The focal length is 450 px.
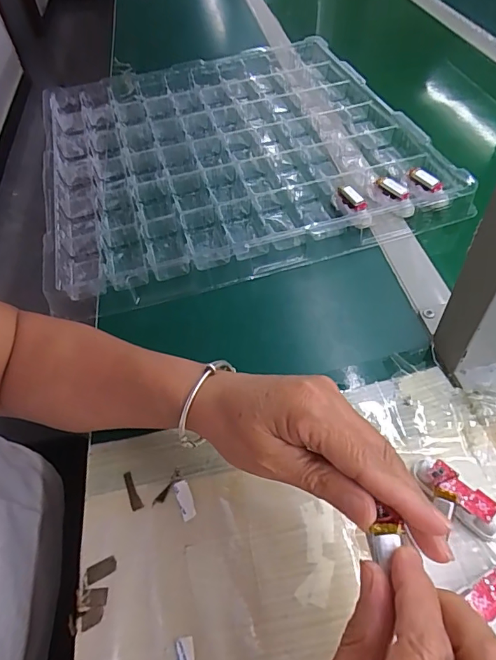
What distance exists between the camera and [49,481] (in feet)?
1.532

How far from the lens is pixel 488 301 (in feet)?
1.018

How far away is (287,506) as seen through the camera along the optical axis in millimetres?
321

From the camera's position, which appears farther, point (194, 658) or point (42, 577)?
point (42, 577)

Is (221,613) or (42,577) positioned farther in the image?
(42,577)

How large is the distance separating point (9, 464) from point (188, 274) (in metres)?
0.263

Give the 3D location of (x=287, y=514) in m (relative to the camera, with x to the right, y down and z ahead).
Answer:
(0.027, 0.127, 0.318)

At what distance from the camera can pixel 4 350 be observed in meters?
0.355

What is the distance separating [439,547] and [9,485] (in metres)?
0.384

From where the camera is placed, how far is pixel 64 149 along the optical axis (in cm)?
61.1

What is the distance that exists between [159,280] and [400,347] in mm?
244

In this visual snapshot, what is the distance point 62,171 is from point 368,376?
1.536 ft

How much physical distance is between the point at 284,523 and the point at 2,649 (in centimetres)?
23.5

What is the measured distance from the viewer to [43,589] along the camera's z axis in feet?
1.312

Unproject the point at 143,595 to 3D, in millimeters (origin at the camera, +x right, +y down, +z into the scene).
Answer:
(-67, 168, 295)

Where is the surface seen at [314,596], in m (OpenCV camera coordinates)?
(0.041, 0.165, 0.289)

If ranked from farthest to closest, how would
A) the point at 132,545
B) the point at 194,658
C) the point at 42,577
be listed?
the point at 42,577, the point at 132,545, the point at 194,658

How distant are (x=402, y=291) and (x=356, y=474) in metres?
0.259

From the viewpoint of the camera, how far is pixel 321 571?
0.296 m

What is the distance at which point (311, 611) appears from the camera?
11.19 inches

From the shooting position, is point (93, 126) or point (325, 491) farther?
point (93, 126)

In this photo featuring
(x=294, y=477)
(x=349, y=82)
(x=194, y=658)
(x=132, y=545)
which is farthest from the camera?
(x=349, y=82)

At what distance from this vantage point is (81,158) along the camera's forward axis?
61.4 cm
